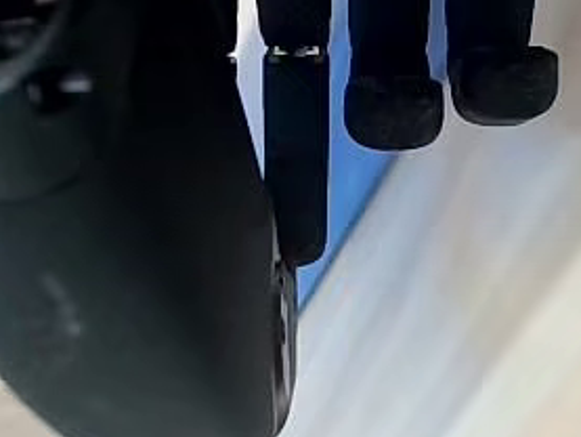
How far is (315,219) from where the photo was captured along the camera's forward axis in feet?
0.469

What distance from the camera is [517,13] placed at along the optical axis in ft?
0.393

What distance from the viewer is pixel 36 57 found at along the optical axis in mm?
45

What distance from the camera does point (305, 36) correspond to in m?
0.128

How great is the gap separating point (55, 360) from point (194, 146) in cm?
2.4

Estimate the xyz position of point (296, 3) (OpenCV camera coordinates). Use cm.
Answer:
(0.1, -4.4, 12.5)

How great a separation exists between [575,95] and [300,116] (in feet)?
0.254

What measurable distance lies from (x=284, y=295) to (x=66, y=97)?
5.9cm

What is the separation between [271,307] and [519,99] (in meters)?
0.072

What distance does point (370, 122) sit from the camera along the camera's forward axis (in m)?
0.128

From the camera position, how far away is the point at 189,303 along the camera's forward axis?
0.213 feet

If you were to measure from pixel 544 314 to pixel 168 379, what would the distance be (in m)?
0.124

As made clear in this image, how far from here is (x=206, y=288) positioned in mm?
66

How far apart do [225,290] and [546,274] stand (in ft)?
0.399

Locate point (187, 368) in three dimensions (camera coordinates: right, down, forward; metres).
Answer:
(-0.010, 0.015, 0.070)

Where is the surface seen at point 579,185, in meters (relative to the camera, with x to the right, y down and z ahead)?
(0.075, -0.008, 0.159)

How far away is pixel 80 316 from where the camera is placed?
0.060m

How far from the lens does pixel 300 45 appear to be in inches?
5.08
